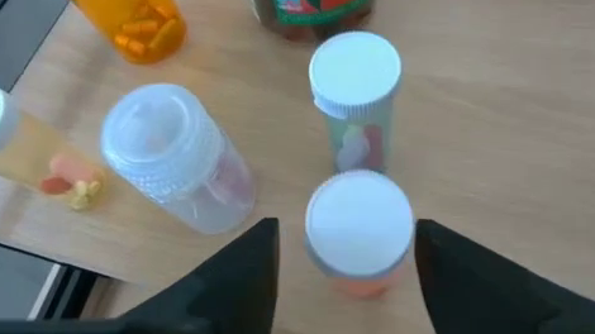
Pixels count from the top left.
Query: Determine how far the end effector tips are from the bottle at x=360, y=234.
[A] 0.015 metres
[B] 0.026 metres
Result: A
